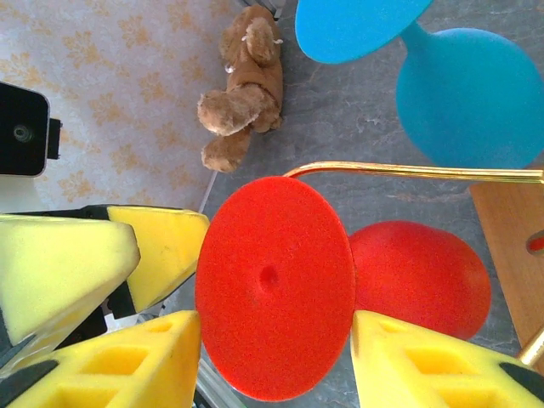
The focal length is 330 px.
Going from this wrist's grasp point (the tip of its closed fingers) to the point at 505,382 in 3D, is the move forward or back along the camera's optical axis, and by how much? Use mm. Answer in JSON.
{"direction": "back", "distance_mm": 36}

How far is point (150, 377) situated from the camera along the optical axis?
0.197ft

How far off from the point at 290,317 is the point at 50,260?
0.242 ft

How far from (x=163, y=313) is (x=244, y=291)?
0.66 metres

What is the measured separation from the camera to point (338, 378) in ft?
1.44

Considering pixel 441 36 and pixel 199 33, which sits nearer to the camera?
pixel 441 36

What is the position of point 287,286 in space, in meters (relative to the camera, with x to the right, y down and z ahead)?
(0.004, 0.027, 0.107)

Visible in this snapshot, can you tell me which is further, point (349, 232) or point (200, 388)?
point (200, 388)

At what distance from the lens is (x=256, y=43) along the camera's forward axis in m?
0.51

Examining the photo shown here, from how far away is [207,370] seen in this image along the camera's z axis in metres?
0.59

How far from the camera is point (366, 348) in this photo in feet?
0.26

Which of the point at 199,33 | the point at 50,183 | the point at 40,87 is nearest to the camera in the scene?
the point at 40,87

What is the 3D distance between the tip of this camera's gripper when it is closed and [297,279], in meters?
0.02

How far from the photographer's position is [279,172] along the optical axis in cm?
58.2

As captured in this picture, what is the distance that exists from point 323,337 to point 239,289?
33mm

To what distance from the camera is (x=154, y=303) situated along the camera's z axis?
16.7 centimetres

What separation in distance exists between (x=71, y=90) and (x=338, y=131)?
0.43m

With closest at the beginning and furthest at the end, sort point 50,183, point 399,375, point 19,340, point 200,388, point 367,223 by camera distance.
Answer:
point 399,375 → point 19,340 → point 367,223 → point 50,183 → point 200,388

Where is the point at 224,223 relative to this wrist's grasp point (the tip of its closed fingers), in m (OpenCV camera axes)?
(-0.019, -0.027, 0.029)

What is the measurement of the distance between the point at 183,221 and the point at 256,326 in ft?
0.23

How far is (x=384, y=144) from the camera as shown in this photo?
0.47m

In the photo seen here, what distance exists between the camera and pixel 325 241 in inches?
4.10

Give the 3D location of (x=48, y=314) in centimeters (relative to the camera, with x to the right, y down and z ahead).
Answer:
(-6.5, 3.3, 9.4)

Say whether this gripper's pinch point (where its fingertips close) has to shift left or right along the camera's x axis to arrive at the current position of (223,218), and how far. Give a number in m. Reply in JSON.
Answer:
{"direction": "left", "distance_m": 0.019}

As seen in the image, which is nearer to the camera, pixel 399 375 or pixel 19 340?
pixel 399 375

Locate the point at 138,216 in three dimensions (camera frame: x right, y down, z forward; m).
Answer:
(-0.069, 0.008, 0.168)

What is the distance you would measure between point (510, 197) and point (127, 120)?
0.59 m
